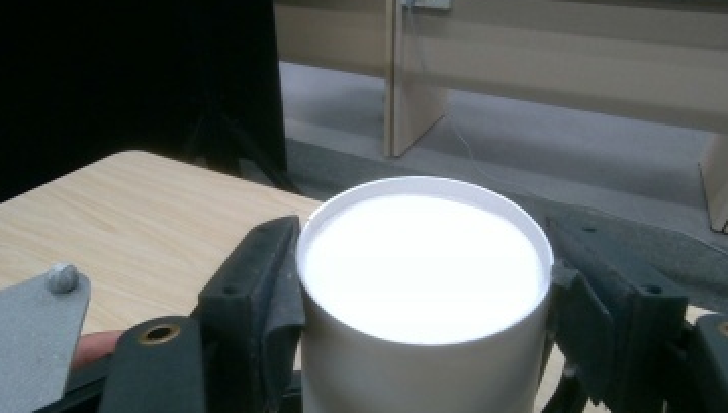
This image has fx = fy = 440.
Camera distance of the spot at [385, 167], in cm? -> Maybe 170.7 centimeters.
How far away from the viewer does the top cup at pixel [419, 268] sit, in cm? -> 8.5 centimeters from the camera.
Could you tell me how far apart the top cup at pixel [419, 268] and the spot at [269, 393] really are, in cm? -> About 3.5 centimeters apart.
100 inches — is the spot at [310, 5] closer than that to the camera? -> yes
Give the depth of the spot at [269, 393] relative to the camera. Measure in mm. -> About 71 millimeters from the camera.
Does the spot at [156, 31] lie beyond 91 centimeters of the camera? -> yes
